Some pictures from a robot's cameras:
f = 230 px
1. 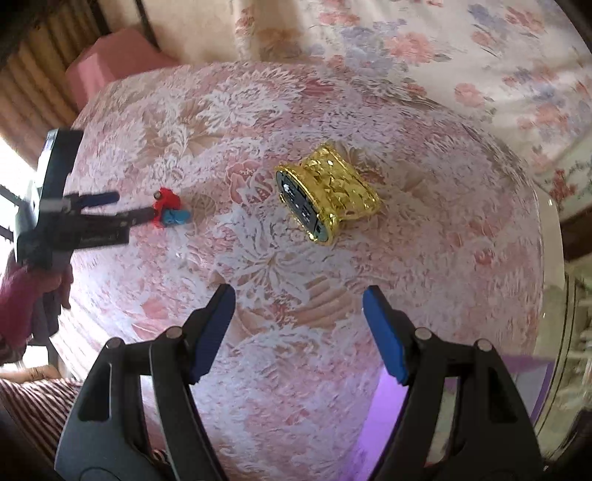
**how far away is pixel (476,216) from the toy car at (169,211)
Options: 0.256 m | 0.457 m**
0.457 m

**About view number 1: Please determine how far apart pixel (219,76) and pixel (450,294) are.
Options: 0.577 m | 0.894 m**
0.577 m

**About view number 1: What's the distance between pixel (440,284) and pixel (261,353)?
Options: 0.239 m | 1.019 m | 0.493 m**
0.239 m

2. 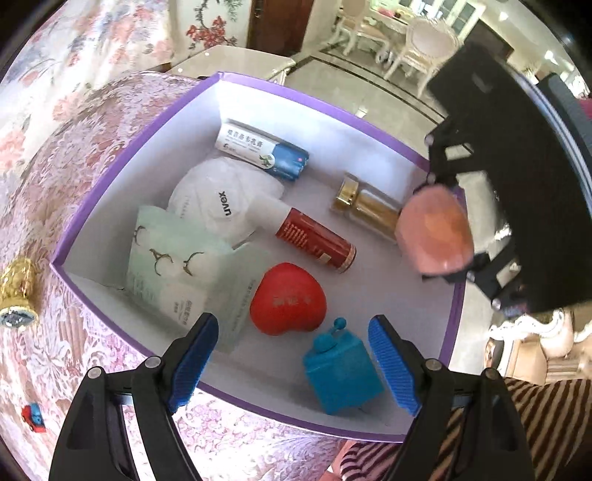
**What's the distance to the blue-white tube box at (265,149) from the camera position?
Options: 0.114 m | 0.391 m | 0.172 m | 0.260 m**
0.260 m

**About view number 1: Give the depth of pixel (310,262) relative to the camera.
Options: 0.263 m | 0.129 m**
0.263 m

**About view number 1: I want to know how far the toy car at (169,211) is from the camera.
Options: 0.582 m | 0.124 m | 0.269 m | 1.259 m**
0.269 m

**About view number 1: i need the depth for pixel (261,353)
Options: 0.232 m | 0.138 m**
0.232 m

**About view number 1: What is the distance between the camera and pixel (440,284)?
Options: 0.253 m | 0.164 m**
0.253 m

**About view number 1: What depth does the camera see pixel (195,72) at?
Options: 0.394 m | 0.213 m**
0.394 m

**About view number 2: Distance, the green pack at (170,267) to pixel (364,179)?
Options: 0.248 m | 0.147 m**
0.248 m

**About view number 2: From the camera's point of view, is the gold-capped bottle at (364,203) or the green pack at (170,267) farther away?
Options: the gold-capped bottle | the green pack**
the gold-capped bottle

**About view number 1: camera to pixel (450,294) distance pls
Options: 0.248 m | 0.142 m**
0.248 m

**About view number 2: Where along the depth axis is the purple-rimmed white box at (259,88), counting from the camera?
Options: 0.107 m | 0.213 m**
0.213 m

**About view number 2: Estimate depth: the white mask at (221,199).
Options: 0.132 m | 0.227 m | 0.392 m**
0.227 m

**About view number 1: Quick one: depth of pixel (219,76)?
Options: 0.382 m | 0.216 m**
0.382 m

